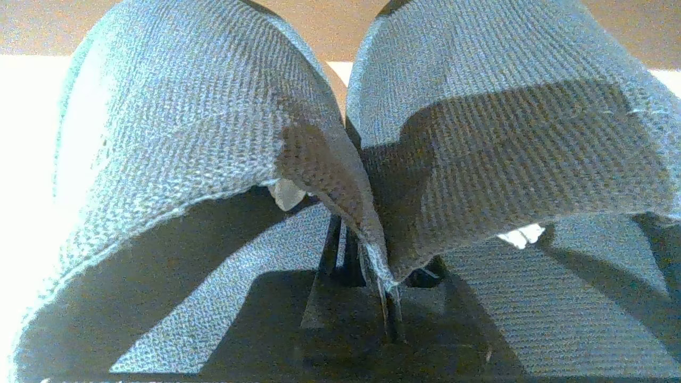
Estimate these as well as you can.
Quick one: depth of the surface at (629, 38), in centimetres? roughly 21.9 cm
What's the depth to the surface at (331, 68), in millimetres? roughly 222 mm
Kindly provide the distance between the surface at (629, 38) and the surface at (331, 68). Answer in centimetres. roughly 19.5 cm
